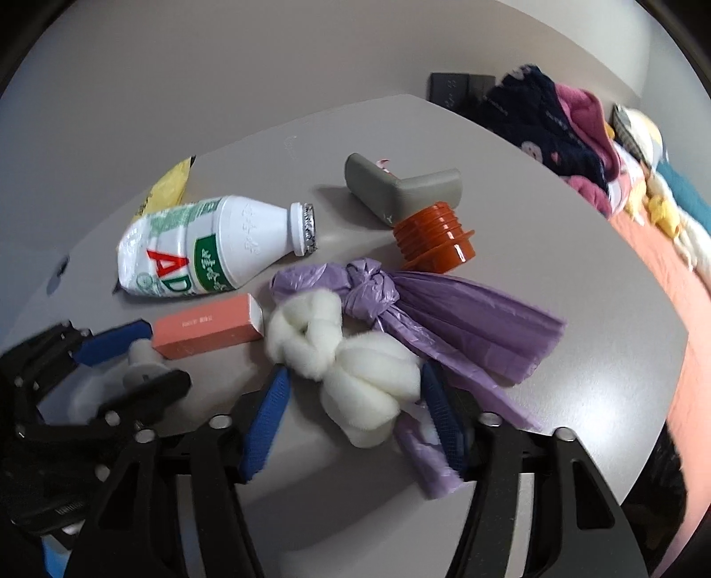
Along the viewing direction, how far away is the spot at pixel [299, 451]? 11.1 centimetres.
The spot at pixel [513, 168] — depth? 21.8 centimetres.
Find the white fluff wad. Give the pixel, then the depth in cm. [356, 378], 10.5 centimetres
